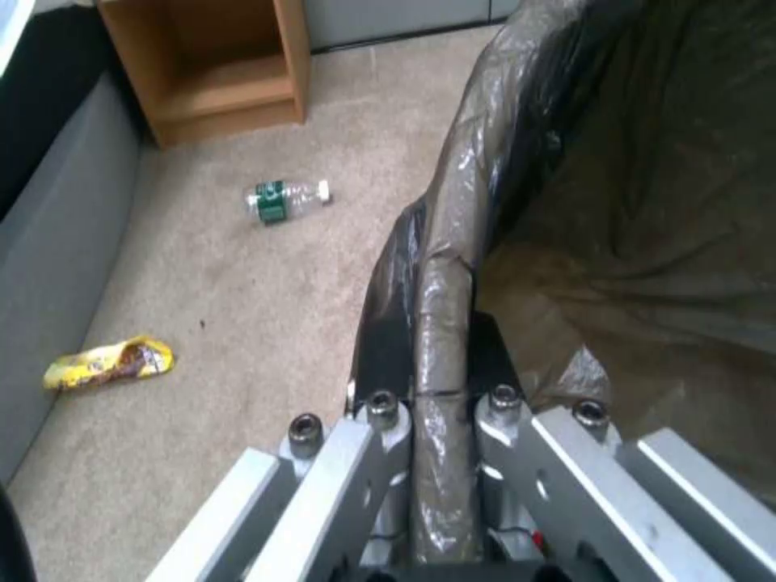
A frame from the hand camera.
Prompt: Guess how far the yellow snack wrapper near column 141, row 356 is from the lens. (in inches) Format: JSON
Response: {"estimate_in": 26.0}

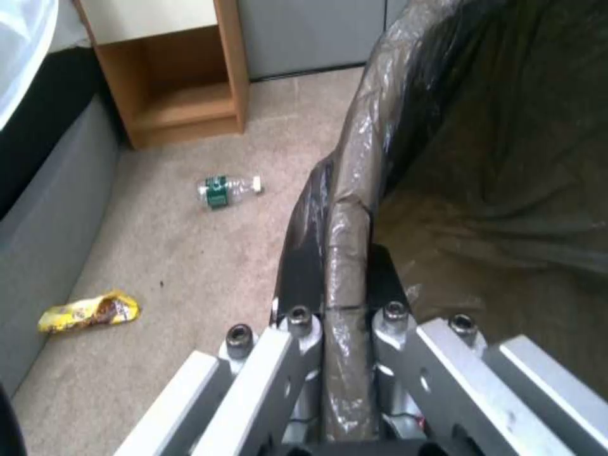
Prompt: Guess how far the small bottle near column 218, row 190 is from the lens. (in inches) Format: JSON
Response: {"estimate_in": 32.8}

